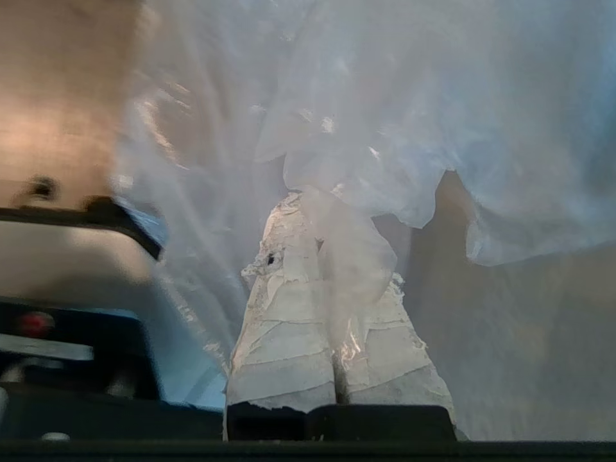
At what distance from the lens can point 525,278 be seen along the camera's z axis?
696mm

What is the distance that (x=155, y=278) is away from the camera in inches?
17.79

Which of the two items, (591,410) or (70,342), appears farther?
(591,410)

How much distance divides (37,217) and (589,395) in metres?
0.887

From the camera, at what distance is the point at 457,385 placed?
73.1 centimetres

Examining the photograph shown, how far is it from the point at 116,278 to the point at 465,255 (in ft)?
1.732

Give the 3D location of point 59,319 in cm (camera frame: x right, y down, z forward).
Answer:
(-29.0, 10.3, 46.0)

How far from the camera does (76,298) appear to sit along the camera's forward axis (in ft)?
1.484

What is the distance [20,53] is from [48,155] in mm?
170

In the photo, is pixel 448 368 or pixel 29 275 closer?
pixel 29 275

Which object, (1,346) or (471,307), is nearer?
(1,346)

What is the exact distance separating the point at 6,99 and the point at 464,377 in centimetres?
91.7

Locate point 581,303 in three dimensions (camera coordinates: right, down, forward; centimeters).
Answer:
(44.4, 11.9, 70.2)

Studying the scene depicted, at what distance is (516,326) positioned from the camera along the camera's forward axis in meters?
0.712

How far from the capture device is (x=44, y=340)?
470mm

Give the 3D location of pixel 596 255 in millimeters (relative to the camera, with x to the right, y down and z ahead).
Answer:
(458, 40, 687)

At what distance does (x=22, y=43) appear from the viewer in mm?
646

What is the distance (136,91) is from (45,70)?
0.543 ft

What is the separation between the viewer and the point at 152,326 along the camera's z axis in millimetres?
466

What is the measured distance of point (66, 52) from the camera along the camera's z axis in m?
0.647

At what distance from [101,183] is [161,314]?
1.102 feet
